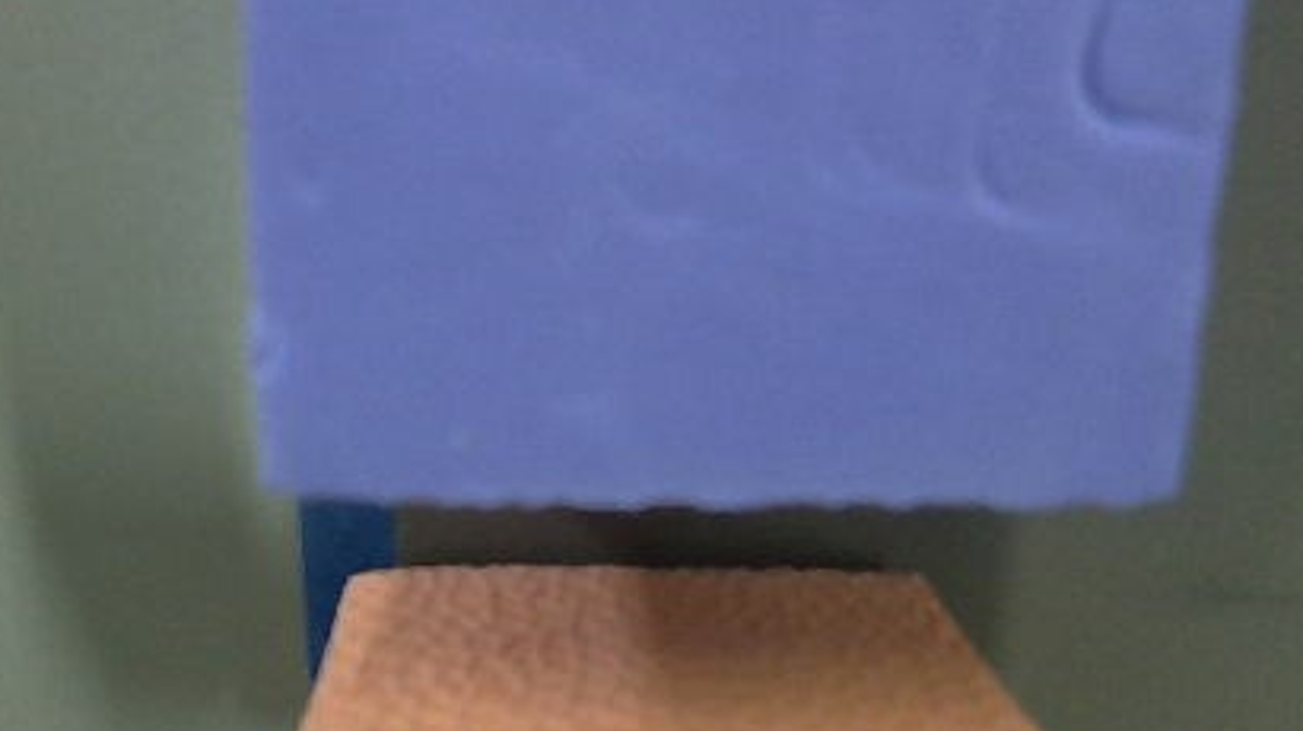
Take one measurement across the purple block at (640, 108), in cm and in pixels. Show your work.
True size ≈ 5.7 cm
Edge pixels: (252, 108), (1231, 108)
Apparent size = 1231 − 252 = 979 px
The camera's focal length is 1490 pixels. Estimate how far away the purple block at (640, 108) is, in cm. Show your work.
Distance = focal length × true size / apparent size = 1490 × 5.7 / 979 = 8.7 cm
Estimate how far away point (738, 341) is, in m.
0.090
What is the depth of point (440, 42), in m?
0.087
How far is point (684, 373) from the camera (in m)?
0.091
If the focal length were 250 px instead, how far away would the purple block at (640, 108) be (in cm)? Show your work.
Distance = focal length × true size / apparent size = 250 × 5.7 / 979 = 1.5 cm
